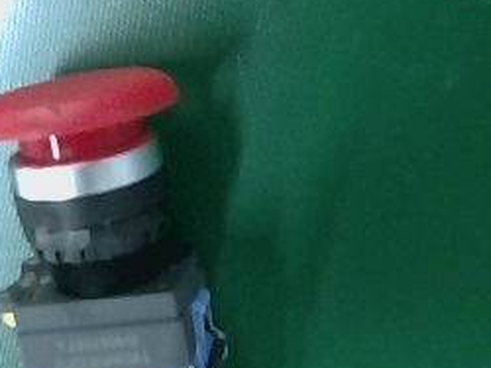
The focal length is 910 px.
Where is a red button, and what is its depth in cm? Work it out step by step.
Location: (85, 117)
Edge pixels: (68, 74), (82, 160)
Apparent size = sqrt((82 - 68)**2 + (160 - 74)**2) = 87 px
True size ~ 1.6 cm
Depth = focal length * true size / apparent size = 910 * 1.6 / 87 = 16.7 cm
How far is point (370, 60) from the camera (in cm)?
17.7
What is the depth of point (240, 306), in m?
0.191
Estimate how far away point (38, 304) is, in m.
0.168
